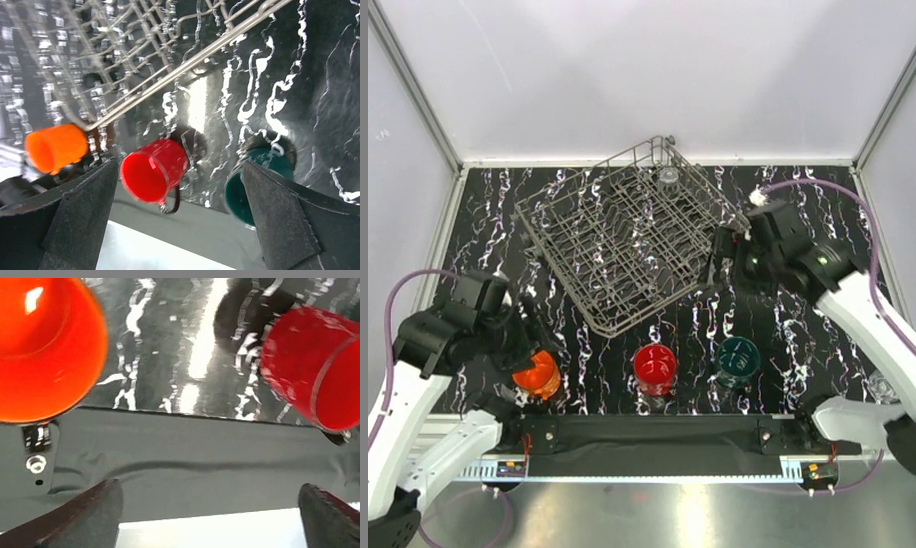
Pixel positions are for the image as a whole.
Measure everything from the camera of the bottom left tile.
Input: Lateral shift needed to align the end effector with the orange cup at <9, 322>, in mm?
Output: 131 mm left
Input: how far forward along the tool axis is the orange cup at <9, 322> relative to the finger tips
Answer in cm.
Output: about 14.0 cm
